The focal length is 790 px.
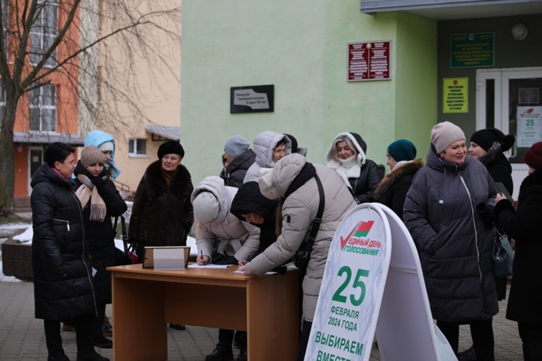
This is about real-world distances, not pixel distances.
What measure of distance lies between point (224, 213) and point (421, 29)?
5876 millimetres

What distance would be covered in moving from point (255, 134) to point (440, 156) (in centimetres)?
612

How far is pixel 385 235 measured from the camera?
453cm

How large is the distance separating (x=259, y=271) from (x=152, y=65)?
56.0 ft

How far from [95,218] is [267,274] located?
7.24 ft

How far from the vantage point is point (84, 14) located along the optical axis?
20.2 meters

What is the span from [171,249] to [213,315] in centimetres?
69

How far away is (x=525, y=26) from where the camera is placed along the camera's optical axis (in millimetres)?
10875

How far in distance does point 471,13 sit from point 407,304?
7.03 m

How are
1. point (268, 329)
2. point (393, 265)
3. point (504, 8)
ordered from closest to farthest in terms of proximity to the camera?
point (393, 265) < point (268, 329) < point (504, 8)

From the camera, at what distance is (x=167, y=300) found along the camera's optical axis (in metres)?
6.79

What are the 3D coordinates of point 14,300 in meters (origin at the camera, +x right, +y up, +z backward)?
(-3.22, -1.51, -9.94)

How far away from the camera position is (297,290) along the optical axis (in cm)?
596

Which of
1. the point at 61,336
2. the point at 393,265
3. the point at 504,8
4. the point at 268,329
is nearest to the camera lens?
the point at 393,265

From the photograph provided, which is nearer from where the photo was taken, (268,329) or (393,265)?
(393,265)

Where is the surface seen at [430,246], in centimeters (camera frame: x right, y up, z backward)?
(114, -47, -565)

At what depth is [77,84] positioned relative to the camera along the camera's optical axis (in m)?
20.5

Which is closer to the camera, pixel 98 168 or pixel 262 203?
pixel 262 203

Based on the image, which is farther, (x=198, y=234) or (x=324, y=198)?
(x=198, y=234)

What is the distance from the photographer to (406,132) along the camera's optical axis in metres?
10.9

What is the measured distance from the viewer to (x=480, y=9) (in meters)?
10.5

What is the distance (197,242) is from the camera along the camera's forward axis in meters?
6.64

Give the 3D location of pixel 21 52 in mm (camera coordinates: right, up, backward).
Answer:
(-6361, 3278, -20219)
